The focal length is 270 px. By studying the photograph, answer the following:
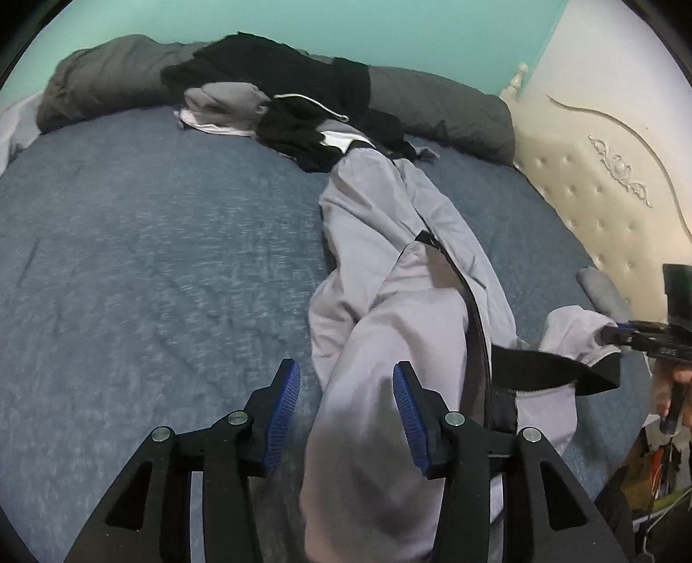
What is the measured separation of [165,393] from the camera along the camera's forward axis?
7.18 inches

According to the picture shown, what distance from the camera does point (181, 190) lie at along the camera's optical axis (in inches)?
13.40

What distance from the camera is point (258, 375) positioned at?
22.7 cm

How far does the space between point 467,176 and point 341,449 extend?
85.5cm

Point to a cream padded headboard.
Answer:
[607,185]

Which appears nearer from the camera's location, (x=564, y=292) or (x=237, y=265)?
(x=237, y=265)

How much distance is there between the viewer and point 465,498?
0.04 m

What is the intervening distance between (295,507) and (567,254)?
3.228 feet

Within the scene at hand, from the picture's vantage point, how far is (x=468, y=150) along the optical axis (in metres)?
0.90

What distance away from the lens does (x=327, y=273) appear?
1.063ft

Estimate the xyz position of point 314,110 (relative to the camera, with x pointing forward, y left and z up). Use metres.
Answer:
(0.514, 0.068, 0.384)

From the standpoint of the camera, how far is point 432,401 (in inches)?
3.35

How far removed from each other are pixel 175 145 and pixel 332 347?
0.50 m

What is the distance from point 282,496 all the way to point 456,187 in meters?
0.75

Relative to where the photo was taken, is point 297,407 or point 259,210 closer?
point 297,407

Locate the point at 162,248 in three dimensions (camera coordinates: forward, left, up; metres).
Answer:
(0.271, 0.223, 0.043)

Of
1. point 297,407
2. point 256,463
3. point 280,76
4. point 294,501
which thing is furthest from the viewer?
point 280,76

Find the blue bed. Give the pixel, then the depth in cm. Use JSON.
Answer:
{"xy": [147, 258], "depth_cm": 25.5}

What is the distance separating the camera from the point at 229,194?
0.36 metres
